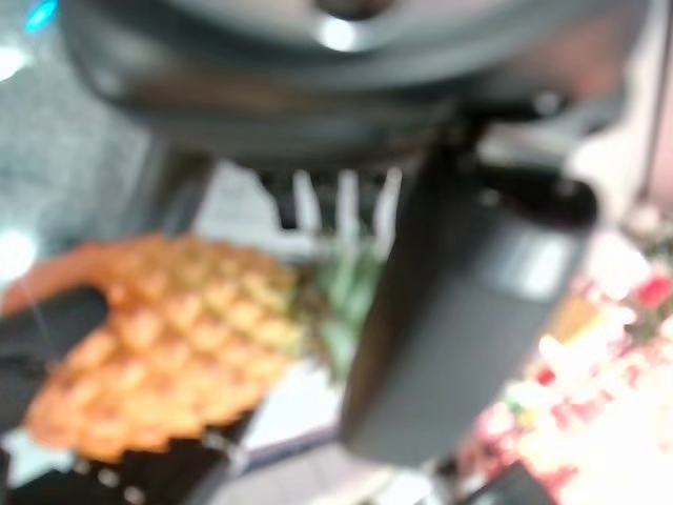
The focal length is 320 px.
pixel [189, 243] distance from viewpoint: 5.3 inches
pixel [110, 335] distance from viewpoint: 4.5 inches
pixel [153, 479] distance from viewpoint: 5.9 inches
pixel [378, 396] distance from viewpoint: 2.3 inches
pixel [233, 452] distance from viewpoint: 6.1 inches
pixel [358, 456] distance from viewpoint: 2.8 inches
